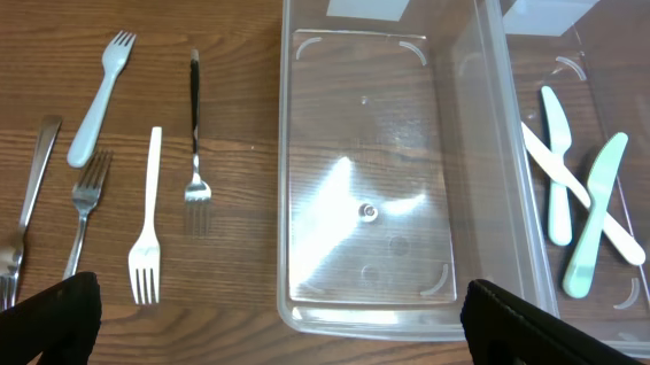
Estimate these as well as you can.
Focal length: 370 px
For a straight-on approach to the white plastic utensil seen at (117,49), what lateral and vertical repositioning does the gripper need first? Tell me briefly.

Roughly 177 millimeters left and 3 millimeters up.

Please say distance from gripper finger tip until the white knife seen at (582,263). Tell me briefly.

About 381 millimeters straight-line.

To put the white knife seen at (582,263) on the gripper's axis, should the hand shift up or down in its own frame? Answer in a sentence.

It's down.

